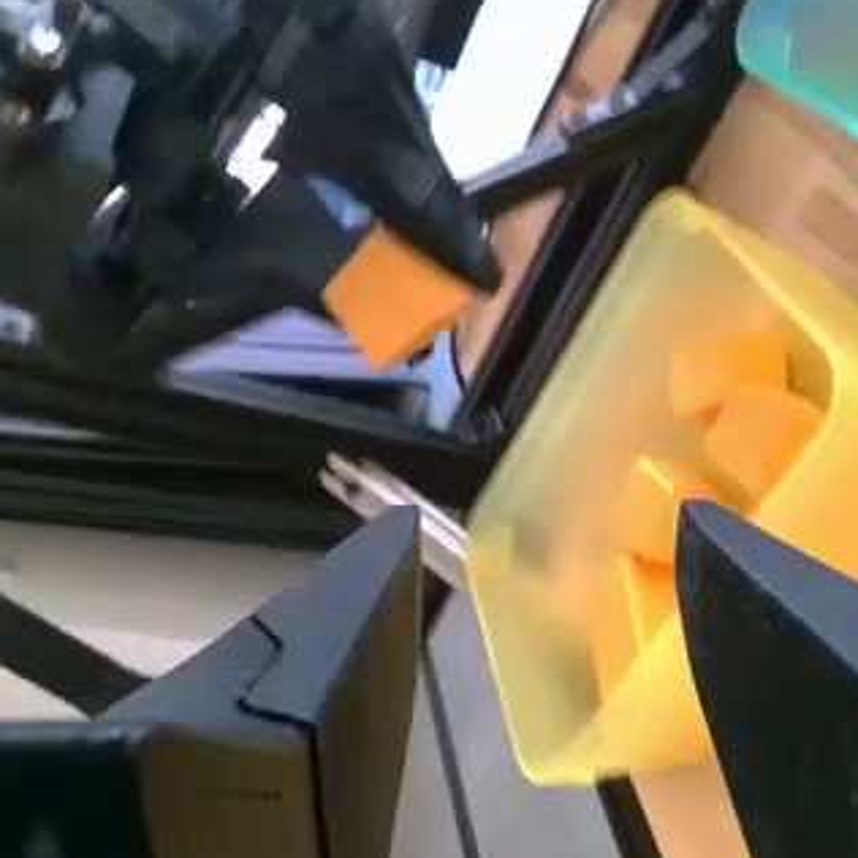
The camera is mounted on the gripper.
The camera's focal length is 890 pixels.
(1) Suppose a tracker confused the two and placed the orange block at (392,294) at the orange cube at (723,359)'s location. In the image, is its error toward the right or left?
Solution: right
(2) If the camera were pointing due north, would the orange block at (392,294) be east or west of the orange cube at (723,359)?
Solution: west
